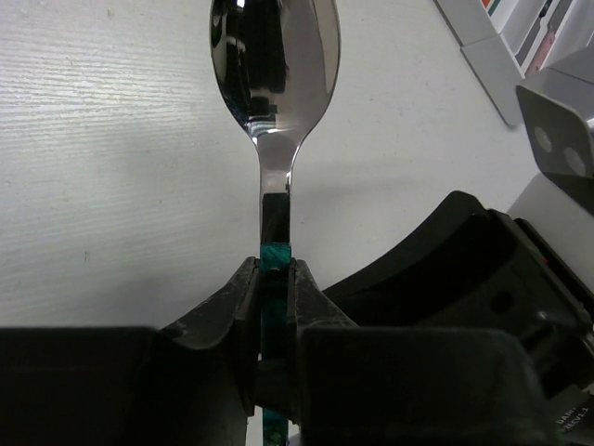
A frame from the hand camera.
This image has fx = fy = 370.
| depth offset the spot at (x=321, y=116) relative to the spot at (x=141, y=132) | -11 centimeters |
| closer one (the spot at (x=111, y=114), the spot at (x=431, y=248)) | The spot at (x=431, y=248) |
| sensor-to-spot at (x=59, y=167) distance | 22 centimeters |
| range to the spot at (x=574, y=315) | 10 centimeters |
